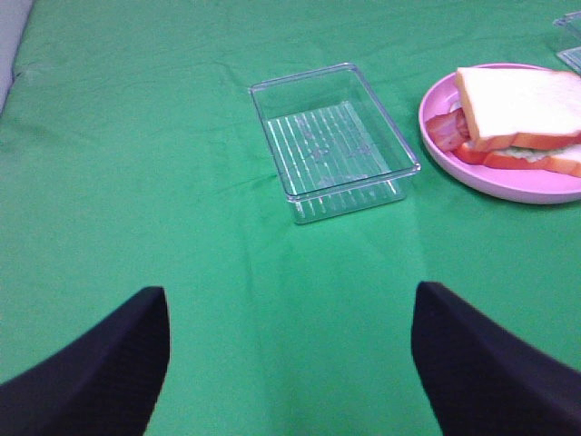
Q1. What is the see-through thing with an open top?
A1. A clear plastic container

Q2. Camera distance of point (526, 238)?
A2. 42.2 centimeters

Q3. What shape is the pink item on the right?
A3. Round

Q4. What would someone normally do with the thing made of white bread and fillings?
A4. It is normally eaten as a meal or snack.

